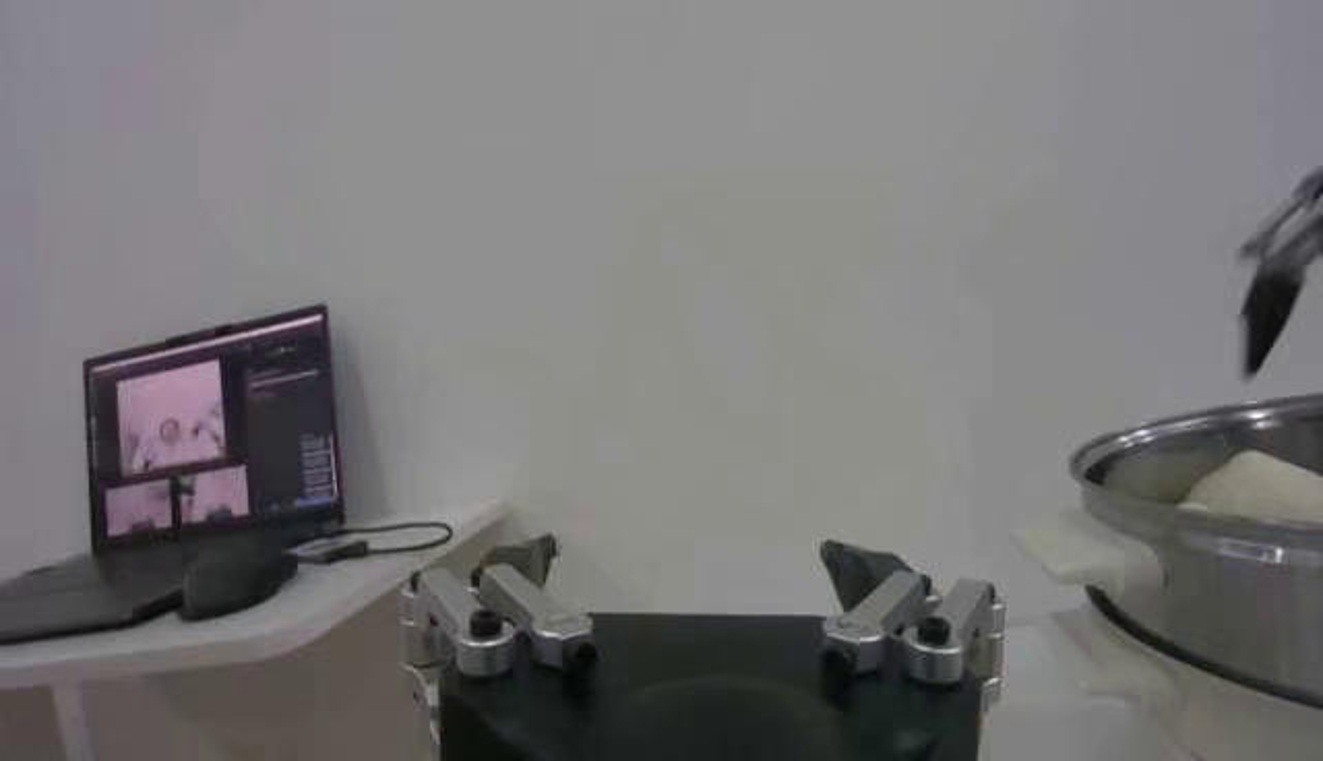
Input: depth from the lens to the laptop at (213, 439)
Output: 80.9 centimetres
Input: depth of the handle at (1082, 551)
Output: 34.0 centimetres
